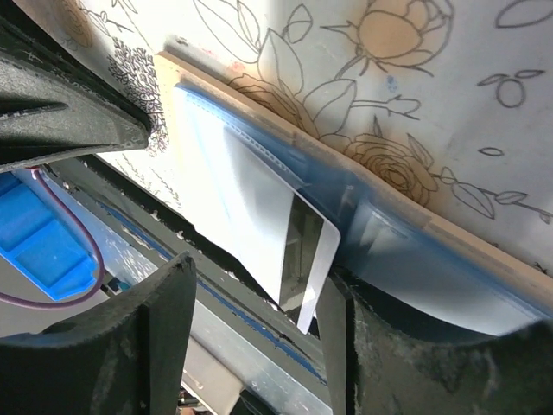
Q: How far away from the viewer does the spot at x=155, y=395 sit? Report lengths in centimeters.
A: Somewhere near 8.9 centimeters.
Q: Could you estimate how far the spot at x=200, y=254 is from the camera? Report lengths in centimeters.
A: 26.3 centimeters or so.
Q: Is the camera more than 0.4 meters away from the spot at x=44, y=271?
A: Yes
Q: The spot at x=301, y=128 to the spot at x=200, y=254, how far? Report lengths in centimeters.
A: Approximately 17.3 centimeters.
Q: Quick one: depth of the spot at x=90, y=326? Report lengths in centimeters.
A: The depth is 7.3 centimeters.
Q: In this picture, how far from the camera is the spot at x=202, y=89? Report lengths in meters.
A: Roughly 0.122 meters.
